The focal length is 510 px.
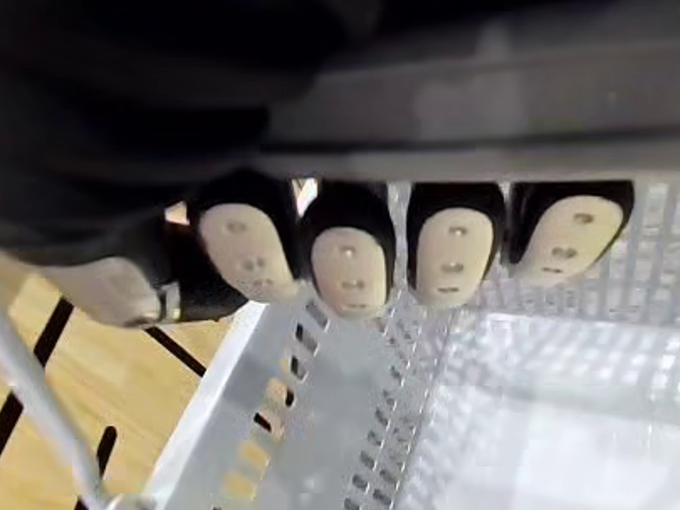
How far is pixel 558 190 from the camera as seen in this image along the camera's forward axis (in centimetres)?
7.8

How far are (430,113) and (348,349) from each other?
0.21 metres

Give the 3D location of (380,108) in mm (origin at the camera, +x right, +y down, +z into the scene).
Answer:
(5, -18, 67)

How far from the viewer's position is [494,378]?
35.0 centimetres

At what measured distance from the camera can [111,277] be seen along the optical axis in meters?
0.08

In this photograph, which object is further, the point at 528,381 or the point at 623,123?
the point at 528,381

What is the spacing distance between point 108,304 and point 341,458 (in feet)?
0.64

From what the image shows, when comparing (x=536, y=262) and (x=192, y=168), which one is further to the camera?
(x=536, y=262)

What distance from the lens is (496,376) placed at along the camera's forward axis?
35.0 cm

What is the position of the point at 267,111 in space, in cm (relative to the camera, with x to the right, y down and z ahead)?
(-0.9, -1.8, 6.8)

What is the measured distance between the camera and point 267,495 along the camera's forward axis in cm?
20.6

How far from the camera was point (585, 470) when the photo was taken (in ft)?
0.97

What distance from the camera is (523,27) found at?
0.06 metres

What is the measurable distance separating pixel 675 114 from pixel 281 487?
204 millimetres

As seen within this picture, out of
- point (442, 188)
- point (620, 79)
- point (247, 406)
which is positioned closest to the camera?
point (620, 79)

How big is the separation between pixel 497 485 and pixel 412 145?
0.30 m

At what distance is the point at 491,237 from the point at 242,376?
13.3 cm

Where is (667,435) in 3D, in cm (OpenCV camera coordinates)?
(20.0, 11.0, 29.3)

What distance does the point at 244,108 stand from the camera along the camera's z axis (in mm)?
64

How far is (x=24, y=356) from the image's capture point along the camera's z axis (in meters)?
0.12

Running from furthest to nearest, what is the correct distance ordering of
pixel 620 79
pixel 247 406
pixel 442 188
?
1. pixel 247 406
2. pixel 442 188
3. pixel 620 79

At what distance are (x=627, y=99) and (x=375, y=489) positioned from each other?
0.898 feet

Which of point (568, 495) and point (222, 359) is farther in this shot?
point (568, 495)
